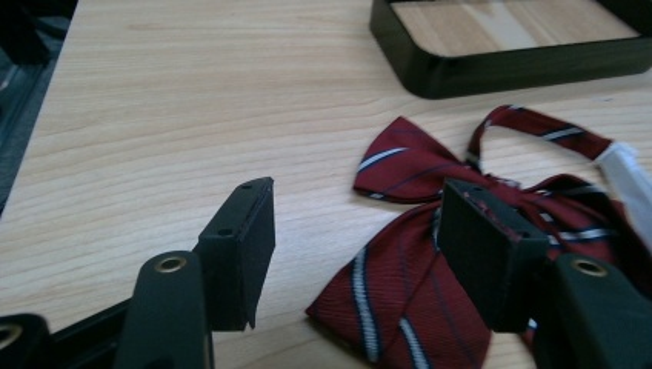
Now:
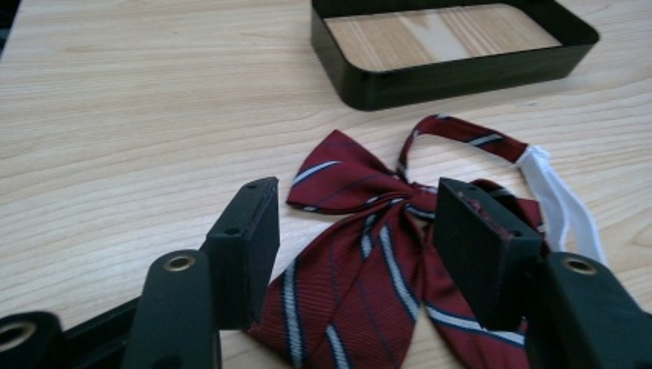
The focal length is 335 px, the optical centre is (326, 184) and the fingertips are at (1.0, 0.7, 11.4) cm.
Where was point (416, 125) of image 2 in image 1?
[488, 115]
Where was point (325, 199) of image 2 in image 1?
[393, 187]
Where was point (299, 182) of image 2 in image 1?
[364, 168]
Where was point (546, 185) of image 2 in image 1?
[635, 185]
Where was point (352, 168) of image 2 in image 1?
[421, 156]
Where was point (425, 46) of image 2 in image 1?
[490, 35]
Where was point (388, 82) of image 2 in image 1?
[453, 70]
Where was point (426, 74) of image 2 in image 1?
[494, 63]
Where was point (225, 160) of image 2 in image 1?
[286, 142]
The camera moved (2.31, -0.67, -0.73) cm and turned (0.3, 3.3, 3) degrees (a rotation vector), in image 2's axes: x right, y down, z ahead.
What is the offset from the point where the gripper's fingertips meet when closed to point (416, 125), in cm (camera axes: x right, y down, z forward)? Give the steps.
In image 1: (488, 115)
Lens distortion: small
Corrected for the turn = (488, 115) rotated by (-0.3, -3.3, -3) degrees = (461, 111)
Disparity in x = 461 − 416 = 45 px
Pixels from centre = 461 − 326 = 135 px
Depth = (focal length × move right − pixels from centre × move ahead) / disparity = (335 × 2.31 − 135 × (-0.73)) / 45 = (773.85 − (-98.55)) / 45 = 872.4 / 45 = 19.4 cm
Right of the camera = (x − centre x) × depth / focal length = (416 − 326) × 19.4 / 335 = 5.2 cm
Down from the camera = (y − centre y) × depth / focal length = (125 − 184) × 19.4 / 335 = -3.4 cm
From the fingertips = (right, down, depth) − fingertips = (5.2, -3.4, 19.4) − (1.0, 0.7, 11.4) = (4.2, -4.1, 8.0) cm
Would the fingertips close on that exact spot? no
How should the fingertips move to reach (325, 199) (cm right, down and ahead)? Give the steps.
In image 1: (393, 187)
Lens distortion: small
Corrected for the turn = (393, 187) rotated by (-0.3, -3.3, -3) degrees = (373, 186)
Disparity in x = 373 − 325 = 48 px
Pixels from centre = 373 − 326 = 47 px
Depth = (focal length × move right − pixels from centre × move ahead) / disparity = (335 × 2.31 − 47 × (-0.73)) / 48 = (773.85 − (-34.31)) / 48 = 808.16 / 48 = 16.8 cm
Right of the camera = (x − centre x) × depth / focal length = (325 − 326) × 16.8 / 335 = -0.1 cm
Down from the camera = (y − centre y) × depth / focal length = (199 − 184) × 16.8 / 335 = 0.8 cm
From the fingertips = (right, down, depth) − fingertips = (-0.1, 0.8, 16.8) − (1.0, 0.7, 11.4) = (-1.1, 0.1, 5.4) cm
Would the fingertips close on that exact spot? no
